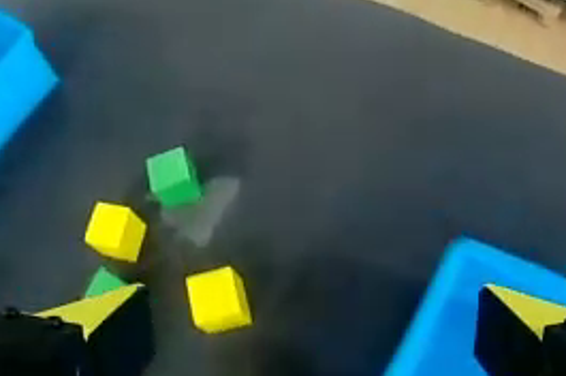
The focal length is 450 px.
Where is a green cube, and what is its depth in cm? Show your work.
Position in the image: (174, 174)
Opposite edges: (163, 151), (182, 206)
Apparent size = sqrt((182 - 163)**2 + (206 - 151)**2) = 58 px
Real size ~ 4.2 cm
Depth = focal length * real size / apparent size = 450 * 4.2 / 58 = 32.6 cm
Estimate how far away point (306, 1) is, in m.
0.432
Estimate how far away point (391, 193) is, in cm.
31.2
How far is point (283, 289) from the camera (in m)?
0.280
